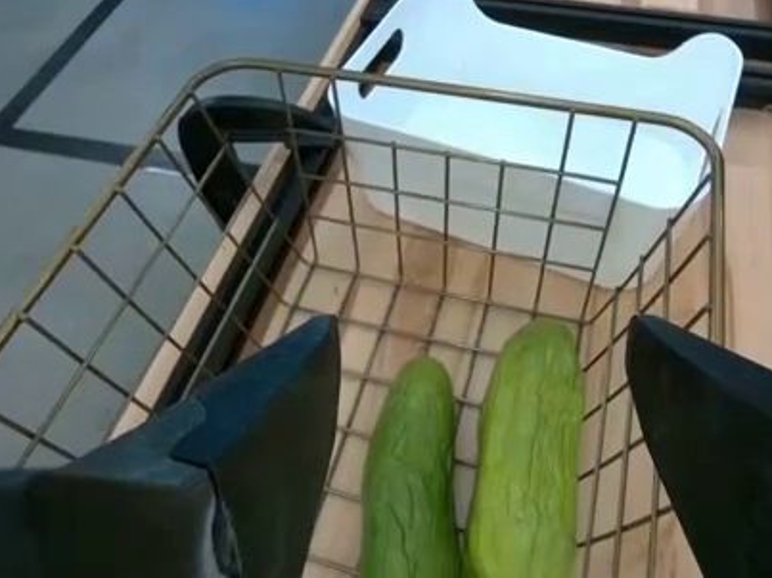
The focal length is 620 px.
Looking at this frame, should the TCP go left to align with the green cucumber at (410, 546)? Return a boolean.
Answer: True
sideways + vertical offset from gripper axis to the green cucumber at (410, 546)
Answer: Left 17mm, then down 134mm
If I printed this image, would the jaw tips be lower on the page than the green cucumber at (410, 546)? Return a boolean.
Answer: False
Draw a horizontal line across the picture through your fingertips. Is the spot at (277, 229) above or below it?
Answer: Above
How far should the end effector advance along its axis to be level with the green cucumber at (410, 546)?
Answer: 84mm
